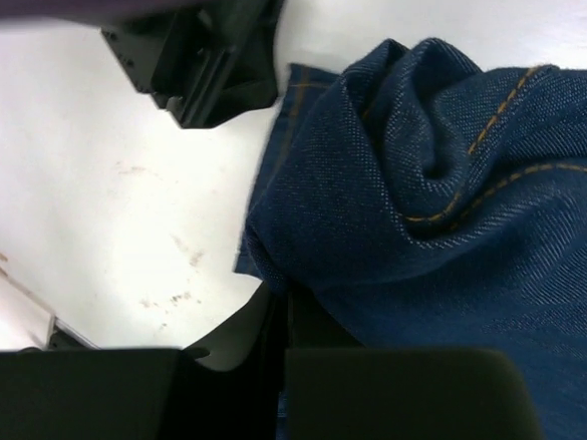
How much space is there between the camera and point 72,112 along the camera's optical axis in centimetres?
35.8

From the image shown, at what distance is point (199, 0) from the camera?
0.552ft

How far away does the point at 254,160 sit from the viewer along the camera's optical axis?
29.8 cm

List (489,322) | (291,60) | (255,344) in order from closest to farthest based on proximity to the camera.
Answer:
(255,344) < (489,322) < (291,60)

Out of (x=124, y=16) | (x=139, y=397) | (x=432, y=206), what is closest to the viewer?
(x=139, y=397)

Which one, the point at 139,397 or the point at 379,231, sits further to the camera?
the point at 379,231

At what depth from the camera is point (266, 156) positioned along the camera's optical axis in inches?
11.28

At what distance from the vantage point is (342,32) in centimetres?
25.3

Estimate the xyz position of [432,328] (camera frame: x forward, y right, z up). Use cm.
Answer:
(14.3, 5.1, -4.0)

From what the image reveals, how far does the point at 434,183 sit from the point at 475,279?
0.149 feet

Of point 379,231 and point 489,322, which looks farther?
point 489,322

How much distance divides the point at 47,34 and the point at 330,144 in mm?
355

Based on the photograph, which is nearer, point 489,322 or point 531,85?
point 531,85

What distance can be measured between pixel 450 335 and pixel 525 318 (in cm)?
2.6

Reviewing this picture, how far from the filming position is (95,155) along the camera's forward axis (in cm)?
35.9

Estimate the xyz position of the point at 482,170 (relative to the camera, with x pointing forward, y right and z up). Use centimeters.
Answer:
(11.0, 5.3, 1.4)

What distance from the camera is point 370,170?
0.107 meters

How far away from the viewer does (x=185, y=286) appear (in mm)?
355

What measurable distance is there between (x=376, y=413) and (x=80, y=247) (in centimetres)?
42.8

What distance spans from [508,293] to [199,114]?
0.158m

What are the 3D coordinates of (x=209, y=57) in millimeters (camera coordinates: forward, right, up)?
(179, -38, 73)

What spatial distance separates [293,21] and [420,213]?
0.206 m

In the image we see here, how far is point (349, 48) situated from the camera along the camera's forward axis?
25.3 centimetres
